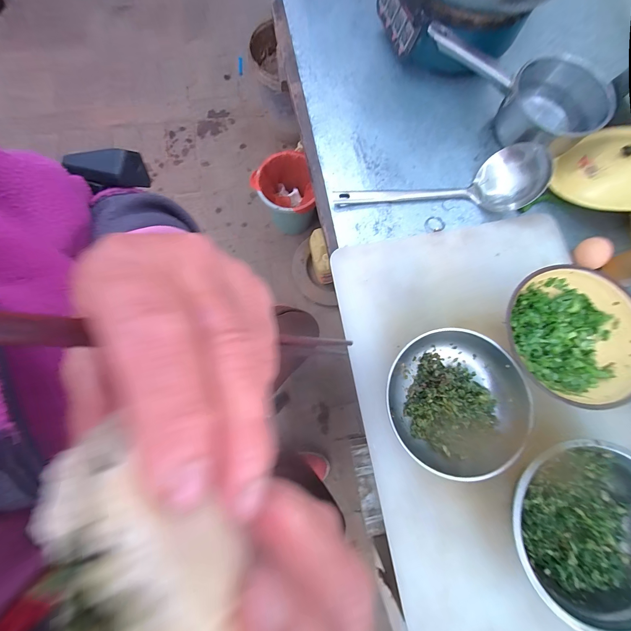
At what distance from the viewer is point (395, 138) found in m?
0.54

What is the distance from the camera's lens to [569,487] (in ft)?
1.30

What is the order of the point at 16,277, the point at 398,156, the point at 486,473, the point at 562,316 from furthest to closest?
the point at 398,156, the point at 562,316, the point at 486,473, the point at 16,277

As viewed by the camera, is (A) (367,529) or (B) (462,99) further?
(A) (367,529)

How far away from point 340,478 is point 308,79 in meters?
1.15

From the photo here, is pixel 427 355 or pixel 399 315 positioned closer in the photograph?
pixel 427 355

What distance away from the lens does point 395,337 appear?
484 millimetres

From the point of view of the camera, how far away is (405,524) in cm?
42.2

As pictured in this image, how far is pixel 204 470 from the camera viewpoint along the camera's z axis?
0.235ft

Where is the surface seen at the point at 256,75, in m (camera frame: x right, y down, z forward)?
(-0.205, -0.835, 0.991)

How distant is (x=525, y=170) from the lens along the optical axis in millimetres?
456

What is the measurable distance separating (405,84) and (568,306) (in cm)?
51.2

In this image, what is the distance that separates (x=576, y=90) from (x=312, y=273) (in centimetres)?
83.5

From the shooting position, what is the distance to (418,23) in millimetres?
501

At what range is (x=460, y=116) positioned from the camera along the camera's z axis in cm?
55.3

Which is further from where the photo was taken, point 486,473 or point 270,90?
point 270,90

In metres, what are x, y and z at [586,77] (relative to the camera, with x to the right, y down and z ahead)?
(0.452, -0.397, 0.467)

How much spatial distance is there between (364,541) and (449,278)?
99.3cm

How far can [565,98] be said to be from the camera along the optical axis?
50.2 centimetres

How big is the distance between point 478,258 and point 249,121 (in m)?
1.26

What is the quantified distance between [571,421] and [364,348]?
34.1cm

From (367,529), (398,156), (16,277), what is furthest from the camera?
(367,529)

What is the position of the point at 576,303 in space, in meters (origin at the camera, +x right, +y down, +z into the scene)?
(0.378, -0.018, 0.414)
